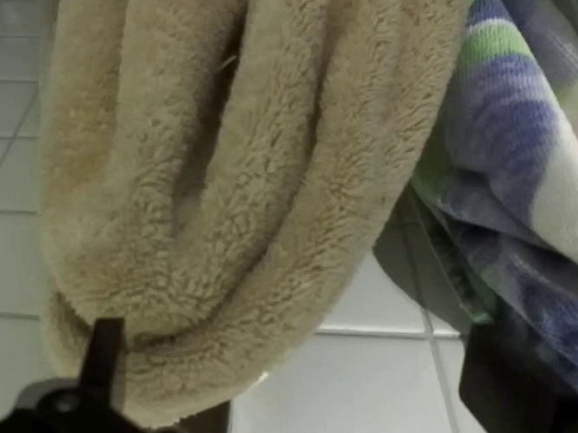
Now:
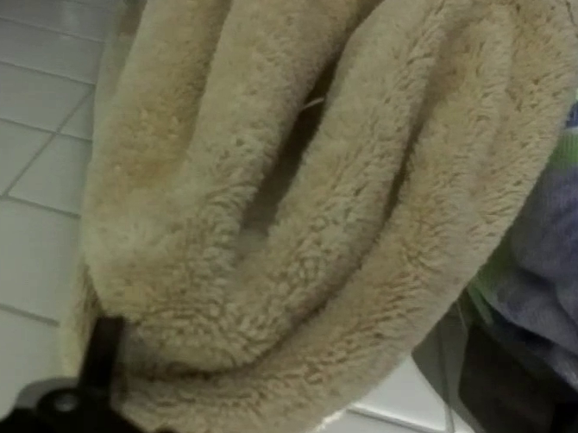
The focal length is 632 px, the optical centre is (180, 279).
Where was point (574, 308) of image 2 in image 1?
[504, 195]
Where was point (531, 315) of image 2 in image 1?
[472, 209]
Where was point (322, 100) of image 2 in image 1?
[235, 57]
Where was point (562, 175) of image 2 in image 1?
[475, 73]
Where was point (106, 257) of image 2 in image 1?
[60, 255]
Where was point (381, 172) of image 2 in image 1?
[293, 118]
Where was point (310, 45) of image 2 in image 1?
[210, 9]
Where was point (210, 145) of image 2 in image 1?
[131, 131]
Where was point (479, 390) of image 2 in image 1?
on the gripper
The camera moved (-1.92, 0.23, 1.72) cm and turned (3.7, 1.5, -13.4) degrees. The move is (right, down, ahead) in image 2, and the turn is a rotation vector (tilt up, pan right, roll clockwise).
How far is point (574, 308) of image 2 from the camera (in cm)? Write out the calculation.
Match in image 1: (504, 195)
Lens distortion: small
Corrected for the turn = (504, 195) rotated by (-3.7, -1.5, 13.4) degrees = (488, 311)
Disparity in x = 488 − 574 = -86 px
Pixels from centre = 488 − 180 = 308 px
Depth = (focal length × move right − pixels from centre × move ahead) / disparity = (632 × (-1.92) − 308 × 1.72) / (-86) = (-1213.44 − 529.76) / (-86) = -1743.2 / (-86) = 20.3 cm
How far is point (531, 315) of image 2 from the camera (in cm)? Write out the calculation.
Match in image 1: (472, 209)
Lens distortion: small
Corrected for the turn = (472, 209) rotated by (-3.7, -1.5, 13.4) degrees = (455, 317)
Disparity in x = 455 − 531 = -76 px
Pixels from centre = 455 − 180 = 275 px
Depth = (focal length × move right − pixels from centre × move ahead) / disparity = (632 × (-1.92) − 275 × 1.72) / (-76) = (-1213.44 − 473) / (-76) = -1686.44 / (-76) = 22.2 cm
